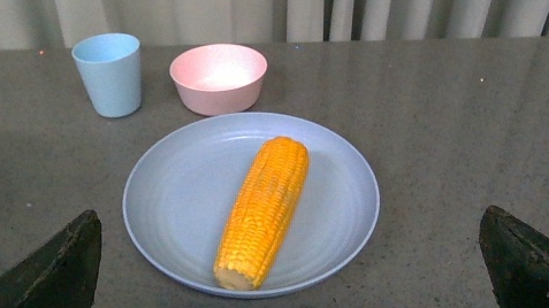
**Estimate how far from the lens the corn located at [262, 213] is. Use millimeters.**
352 millimeters

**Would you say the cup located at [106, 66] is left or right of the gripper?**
Left

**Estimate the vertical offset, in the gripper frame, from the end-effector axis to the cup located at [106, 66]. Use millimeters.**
130 millimeters down

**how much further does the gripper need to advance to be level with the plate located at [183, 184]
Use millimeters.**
270 millimeters

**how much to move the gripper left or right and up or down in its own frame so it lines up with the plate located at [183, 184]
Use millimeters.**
73 millimeters to the left; 204 millimeters down

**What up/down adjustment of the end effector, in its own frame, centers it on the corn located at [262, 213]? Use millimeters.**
170 millimeters down

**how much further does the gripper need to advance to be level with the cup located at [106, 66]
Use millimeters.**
382 millimeters

